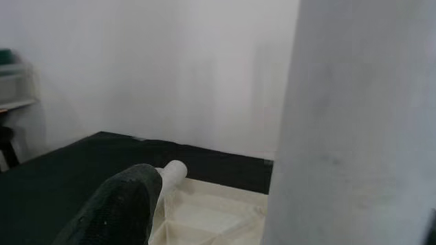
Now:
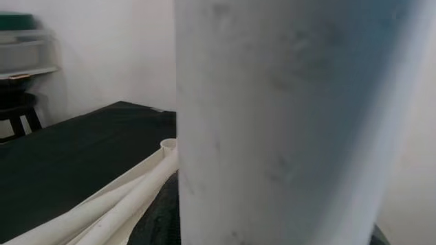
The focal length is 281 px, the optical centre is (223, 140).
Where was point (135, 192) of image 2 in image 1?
hidden
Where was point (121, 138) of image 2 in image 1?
[103, 169]
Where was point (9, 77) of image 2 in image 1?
out of view
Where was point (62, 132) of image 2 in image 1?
[41, 166]
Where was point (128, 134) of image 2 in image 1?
[110, 165]
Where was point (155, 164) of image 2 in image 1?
hidden
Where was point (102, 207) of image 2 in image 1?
out of view
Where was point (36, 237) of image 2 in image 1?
out of view
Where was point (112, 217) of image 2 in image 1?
out of view
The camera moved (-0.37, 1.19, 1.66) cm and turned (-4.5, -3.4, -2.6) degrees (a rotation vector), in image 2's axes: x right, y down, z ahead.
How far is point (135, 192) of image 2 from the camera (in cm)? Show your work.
Match in image 1: hidden, so can't triangulate
Estimated depth ≈ 46.6 cm
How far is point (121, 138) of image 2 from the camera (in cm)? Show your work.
Match in image 1: (103, 169)
Lens distortion: small
With the camera's turn undone = (103, 169) rotated by (4.5, 3.4, 2.6) degrees = (122, 141)
Disparity in y = 141 - 138 = 3 px, too small to triangulate
Estimated depth ≈ 76.9 cm
